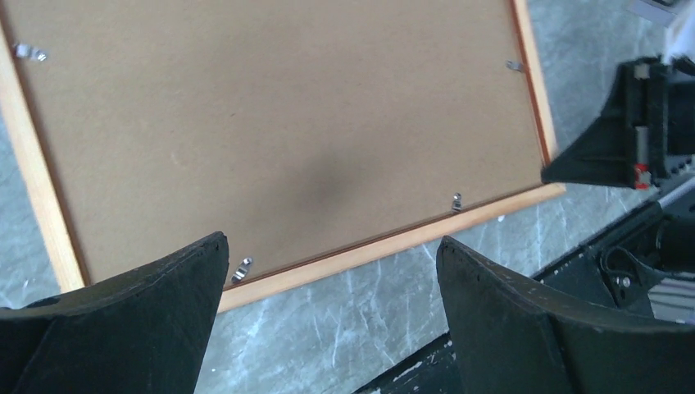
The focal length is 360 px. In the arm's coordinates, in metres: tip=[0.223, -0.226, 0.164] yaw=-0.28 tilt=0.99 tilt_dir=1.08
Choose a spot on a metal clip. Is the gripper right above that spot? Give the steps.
Metal clip: pixel (244, 266)
Where the gripper would land: (283, 231)
Offset right in the image ≈ -0.031 m
Offset up in the image ≈ -0.028 m
Image right, in the arm's axes = (cos(yaw), sin(yaw)) = (cos(-0.28), sin(-0.28)) = (0.961, -0.276)
Image up, in the arm's axes = (-sin(yaw), cos(yaw)) = (0.276, 0.961)
Move = offset right * image right + offset up * image up = -0.031 * (0.961, -0.276) + (-0.028) * (0.276, 0.961) = (-0.038, -0.018) m
New position = tip + move = (0.223, -0.226) + (-0.038, -0.018) = (0.185, -0.244) m
Distance to move = sqrt((-0.038)^2 + (-0.018)^2) = 0.042 m
Lined up (within 0.02 m)? 0.042 >= 0.02, so no
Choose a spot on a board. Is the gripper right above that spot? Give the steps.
Board: pixel (288, 125)
Where the gripper would land: (283, 231)
Offset right in the image ≈ 0.001 m
Offset up in the image ≈ 0.088 m
Image right, in the arm's axes = (cos(yaw), sin(yaw)) = (cos(-0.28), sin(-0.28)) = (0.961, -0.276)
Image up, in the arm's axes = (-sin(yaw), cos(yaw)) = (0.276, 0.961)
Move = offset right * image right + offset up * image up = 0.001 * (0.961, -0.276) + 0.088 * (0.276, 0.961) = (0.025, 0.084) m
New position = tip + move = (0.223, -0.226) + (0.025, 0.084) = (0.248, -0.142) m
Distance to move = sqrt(0.025^2 + 0.084^2) = 0.088 m
Lined up (within 0.02 m)? 0.088 >= 0.02, so no
